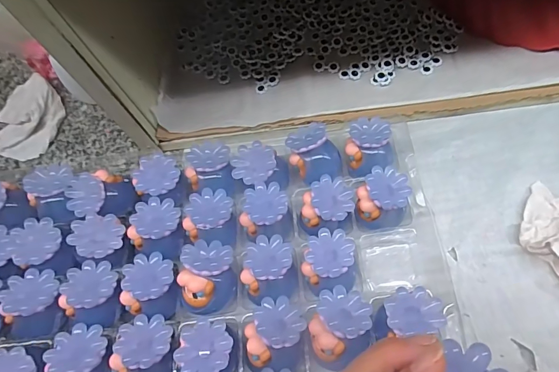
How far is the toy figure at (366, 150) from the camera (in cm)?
32.5
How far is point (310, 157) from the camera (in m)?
0.30
